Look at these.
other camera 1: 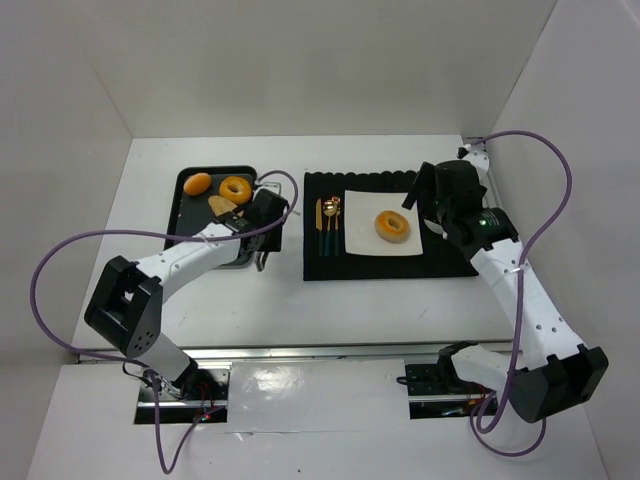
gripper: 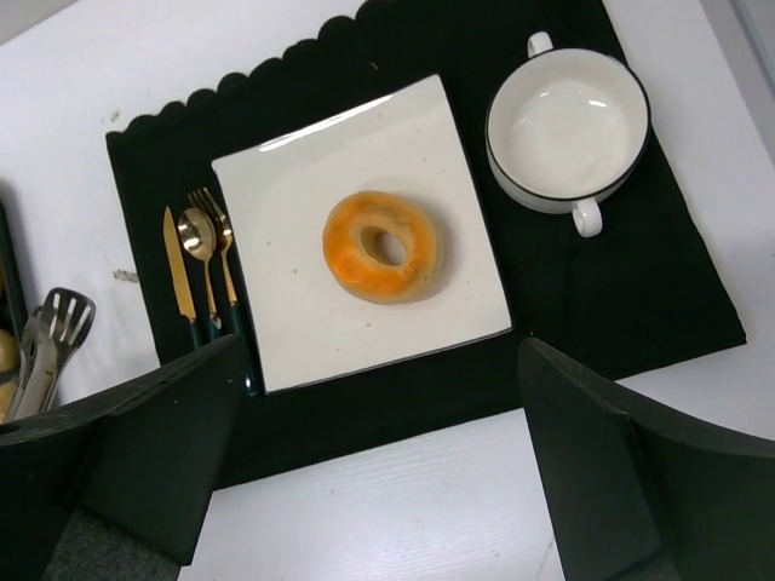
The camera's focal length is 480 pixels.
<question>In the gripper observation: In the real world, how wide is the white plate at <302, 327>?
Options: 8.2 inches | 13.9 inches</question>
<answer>8.2 inches</answer>
